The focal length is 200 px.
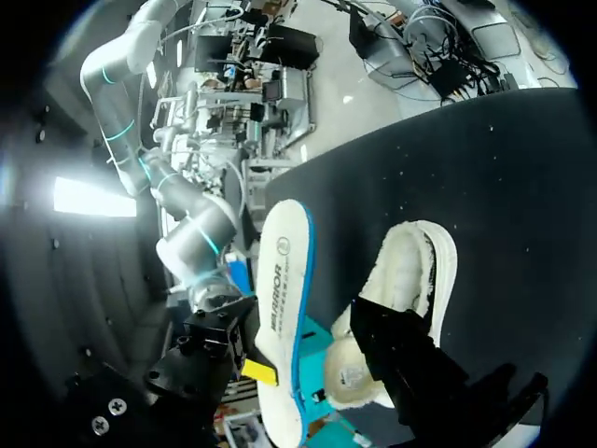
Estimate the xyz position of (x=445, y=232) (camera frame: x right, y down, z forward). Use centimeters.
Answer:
(14.4, 0.3, 16.5)

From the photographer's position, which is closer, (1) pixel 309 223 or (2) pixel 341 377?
(1) pixel 309 223

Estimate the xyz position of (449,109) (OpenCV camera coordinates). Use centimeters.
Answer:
(15.1, -12.6, 13.5)

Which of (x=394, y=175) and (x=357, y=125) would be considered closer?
(x=394, y=175)

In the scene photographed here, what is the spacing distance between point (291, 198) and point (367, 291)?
13.68 inches

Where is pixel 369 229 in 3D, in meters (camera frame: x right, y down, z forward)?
(0.094, -0.001, 0.273)

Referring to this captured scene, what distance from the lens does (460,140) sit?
0.443 feet

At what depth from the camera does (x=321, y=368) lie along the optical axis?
13.43 inches

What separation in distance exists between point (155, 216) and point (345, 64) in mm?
5076

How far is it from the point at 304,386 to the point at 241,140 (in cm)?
336.0

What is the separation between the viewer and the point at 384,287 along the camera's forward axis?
0.692 feet

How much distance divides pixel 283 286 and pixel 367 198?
0.198 metres

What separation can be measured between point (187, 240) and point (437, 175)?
1.252ft

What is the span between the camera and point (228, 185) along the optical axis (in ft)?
6.015

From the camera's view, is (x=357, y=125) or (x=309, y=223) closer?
(x=309, y=223)

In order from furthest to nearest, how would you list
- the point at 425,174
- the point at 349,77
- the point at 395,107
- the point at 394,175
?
the point at 349,77
the point at 395,107
the point at 394,175
the point at 425,174

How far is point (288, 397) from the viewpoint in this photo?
11.1 centimetres

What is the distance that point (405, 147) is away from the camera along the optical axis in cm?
19.9

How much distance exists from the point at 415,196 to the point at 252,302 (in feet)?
0.661

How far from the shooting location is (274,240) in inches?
5.36

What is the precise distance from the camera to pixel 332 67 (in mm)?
1279

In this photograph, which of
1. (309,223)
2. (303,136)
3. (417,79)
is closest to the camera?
(309,223)

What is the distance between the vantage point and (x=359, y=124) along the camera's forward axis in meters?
1.164
